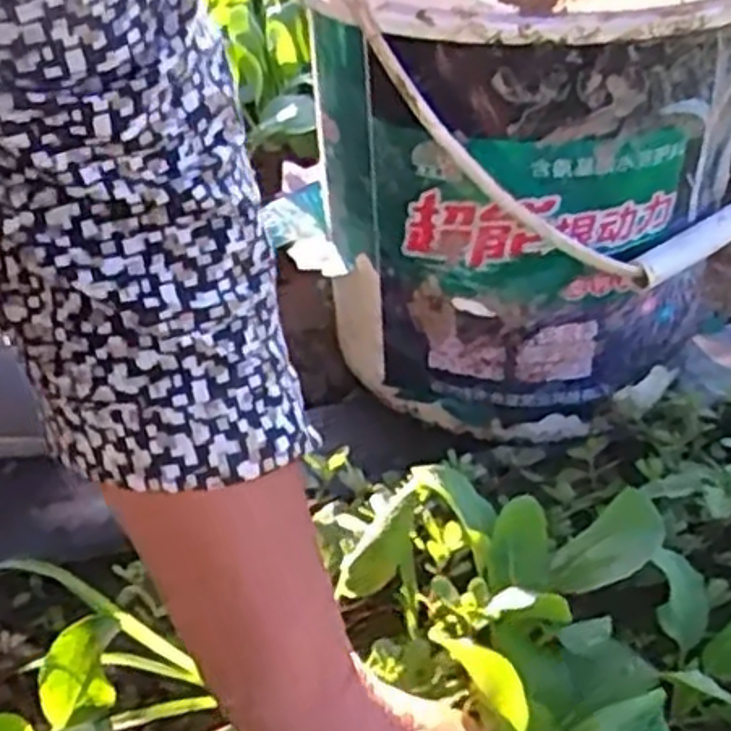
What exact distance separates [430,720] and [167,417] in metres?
0.154

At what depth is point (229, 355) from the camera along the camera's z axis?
13.78 inches

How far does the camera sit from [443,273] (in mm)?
620

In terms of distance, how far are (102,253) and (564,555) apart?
305 mm

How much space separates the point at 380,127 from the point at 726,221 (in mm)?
231

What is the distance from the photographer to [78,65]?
11.83 inches

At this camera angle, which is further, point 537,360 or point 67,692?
point 537,360

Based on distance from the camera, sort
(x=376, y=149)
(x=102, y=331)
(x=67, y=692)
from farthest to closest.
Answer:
(x=376, y=149), (x=67, y=692), (x=102, y=331)

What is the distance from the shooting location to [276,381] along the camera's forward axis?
369 millimetres

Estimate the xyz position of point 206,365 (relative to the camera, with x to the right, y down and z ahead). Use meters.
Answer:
(-0.055, 0.000, 0.345)

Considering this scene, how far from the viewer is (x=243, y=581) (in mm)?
370

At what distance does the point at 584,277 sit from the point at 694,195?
0.283 feet

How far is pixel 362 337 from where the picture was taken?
2.270 ft

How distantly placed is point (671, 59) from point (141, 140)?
1.086 ft

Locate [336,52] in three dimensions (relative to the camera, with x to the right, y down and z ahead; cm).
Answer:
(-1.8, -19.3, 60.8)

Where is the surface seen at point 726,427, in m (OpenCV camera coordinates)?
(0.252, 0.042, 0.703)

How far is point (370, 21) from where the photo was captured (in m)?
0.524

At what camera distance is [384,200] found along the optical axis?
1.995 ft

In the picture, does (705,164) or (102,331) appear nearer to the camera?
(102,331)

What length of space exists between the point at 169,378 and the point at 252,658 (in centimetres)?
10.9

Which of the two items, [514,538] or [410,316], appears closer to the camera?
[514,538]

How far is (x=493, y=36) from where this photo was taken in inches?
19.90

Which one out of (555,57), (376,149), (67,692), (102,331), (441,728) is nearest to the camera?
(102,331)
